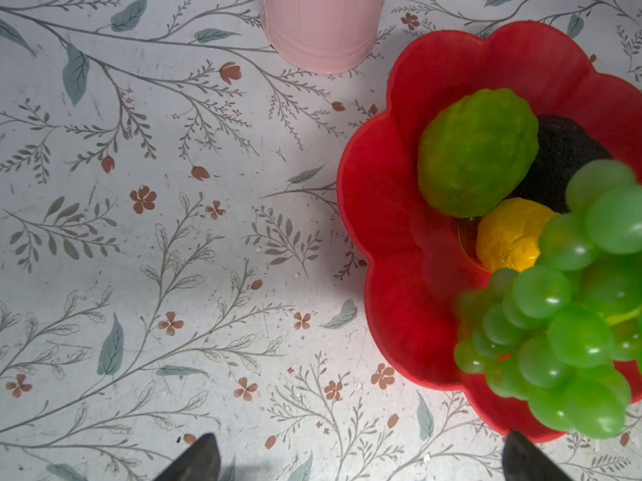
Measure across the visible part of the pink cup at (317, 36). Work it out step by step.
Physical size ≈ 7.8 cm
Edge pixels: (267, 36), (375, 36)
Size in the image = 375 − 267 = 108 px
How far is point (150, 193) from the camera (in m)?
0.206
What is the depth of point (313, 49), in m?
0.215
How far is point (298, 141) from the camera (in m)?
0.227
